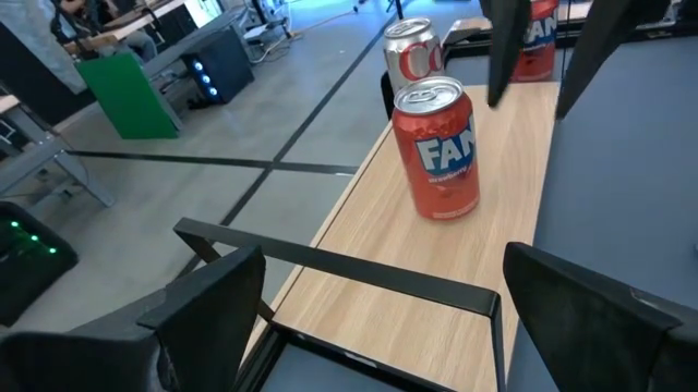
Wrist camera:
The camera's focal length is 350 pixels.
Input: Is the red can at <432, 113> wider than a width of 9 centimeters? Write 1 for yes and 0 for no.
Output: 0
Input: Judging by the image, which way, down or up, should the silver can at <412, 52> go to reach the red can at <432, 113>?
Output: down
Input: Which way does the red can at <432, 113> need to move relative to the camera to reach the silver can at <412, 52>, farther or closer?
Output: farther
